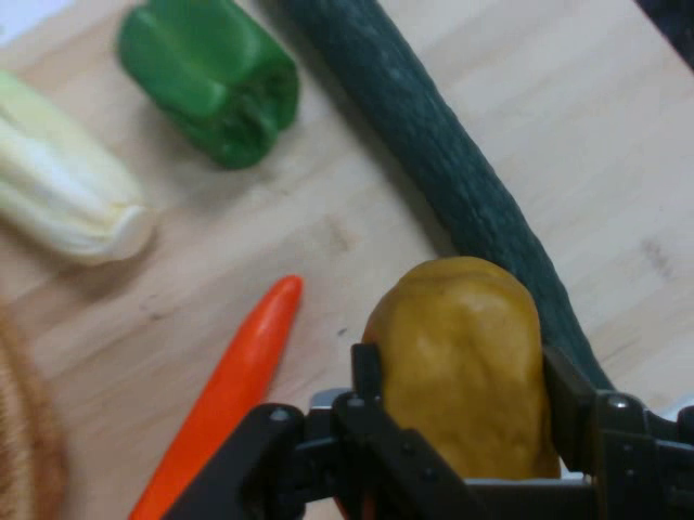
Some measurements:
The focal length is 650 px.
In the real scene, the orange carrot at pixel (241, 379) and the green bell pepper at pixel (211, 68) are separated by 141 millimetres, point to point.
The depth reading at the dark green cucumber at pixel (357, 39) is 312 millimetres.
